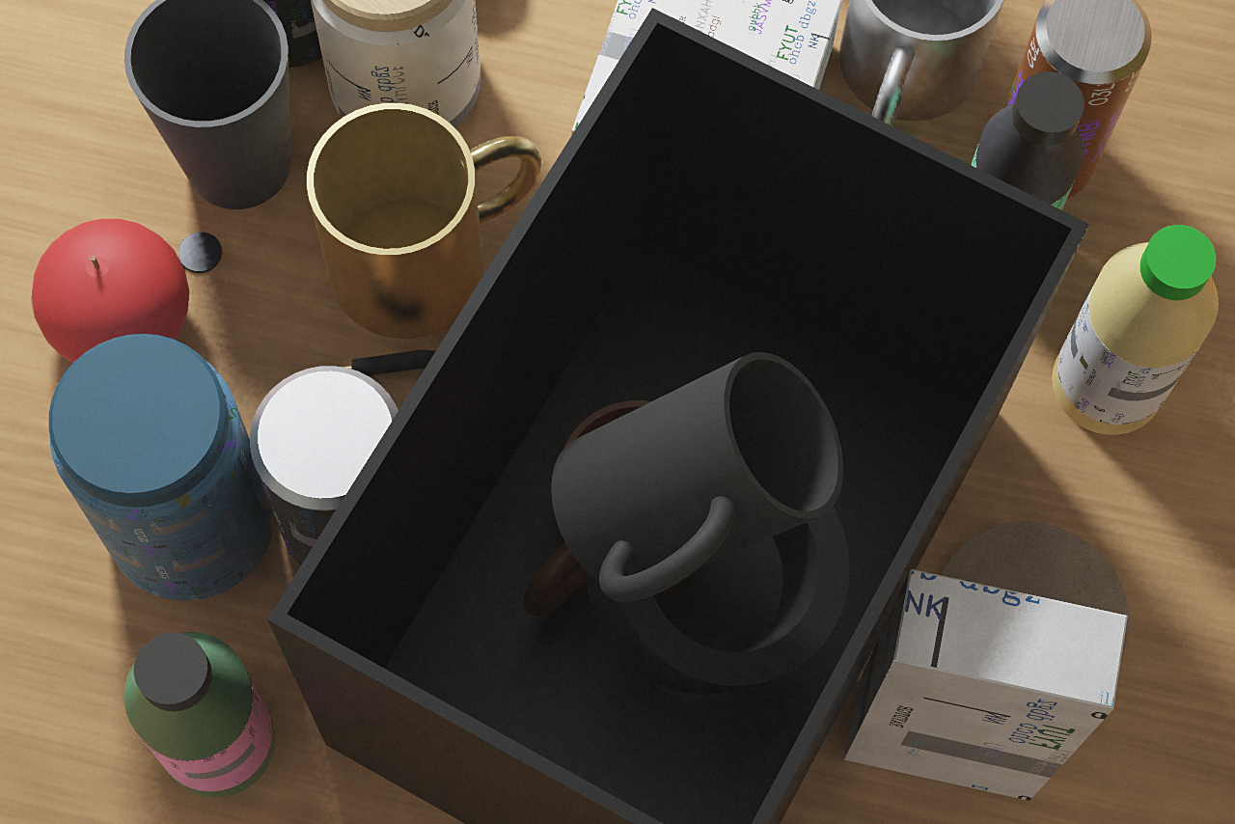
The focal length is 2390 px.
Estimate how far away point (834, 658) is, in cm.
111.7
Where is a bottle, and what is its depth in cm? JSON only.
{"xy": [1138, 331], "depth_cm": 105.6}
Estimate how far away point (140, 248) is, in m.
1.119
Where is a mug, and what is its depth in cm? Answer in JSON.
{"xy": [401, 203], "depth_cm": 119.3}
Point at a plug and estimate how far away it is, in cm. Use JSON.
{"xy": [392, 362], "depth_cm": 115.9}
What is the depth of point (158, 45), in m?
1.127
